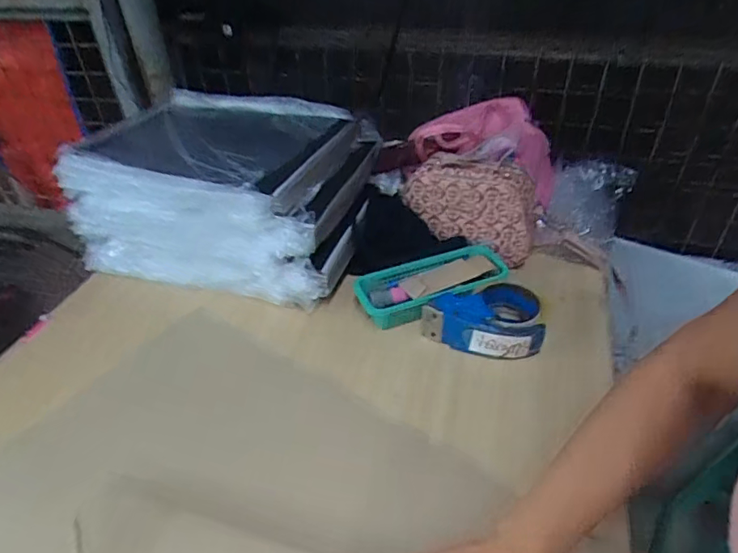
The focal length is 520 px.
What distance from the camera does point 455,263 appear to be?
0.832m

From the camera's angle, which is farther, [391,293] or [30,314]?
[30,314]

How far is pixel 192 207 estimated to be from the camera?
0.735 meters

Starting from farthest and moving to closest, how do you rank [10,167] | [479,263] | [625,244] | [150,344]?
[10,167], [625,244], [479,263], [150,344]

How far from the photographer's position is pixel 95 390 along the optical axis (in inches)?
27.10

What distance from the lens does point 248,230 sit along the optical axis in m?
0.721

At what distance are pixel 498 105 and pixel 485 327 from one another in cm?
41.7

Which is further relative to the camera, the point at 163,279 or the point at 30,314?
the point at 30,314

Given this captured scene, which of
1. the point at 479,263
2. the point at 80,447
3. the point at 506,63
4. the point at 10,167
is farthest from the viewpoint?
the point at 10,167

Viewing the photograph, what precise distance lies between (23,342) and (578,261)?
0.886 metres

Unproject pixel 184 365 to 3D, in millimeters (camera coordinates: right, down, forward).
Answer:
(-255, 123, 710)

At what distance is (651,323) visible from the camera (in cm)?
107.4

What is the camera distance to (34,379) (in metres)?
0.723

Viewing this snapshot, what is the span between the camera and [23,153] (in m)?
1.364

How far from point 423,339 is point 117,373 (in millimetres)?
426

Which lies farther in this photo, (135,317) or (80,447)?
(135,317)

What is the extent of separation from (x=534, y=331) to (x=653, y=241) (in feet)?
1.765

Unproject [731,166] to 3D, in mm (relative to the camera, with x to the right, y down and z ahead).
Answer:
(698, -211, 991)

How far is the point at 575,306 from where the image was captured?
2.784ft

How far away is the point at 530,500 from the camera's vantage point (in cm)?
44.4

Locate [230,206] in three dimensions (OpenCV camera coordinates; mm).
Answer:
(-189, -96, 703)

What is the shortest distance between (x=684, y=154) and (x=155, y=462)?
3.402 ft

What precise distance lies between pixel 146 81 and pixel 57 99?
291 mm
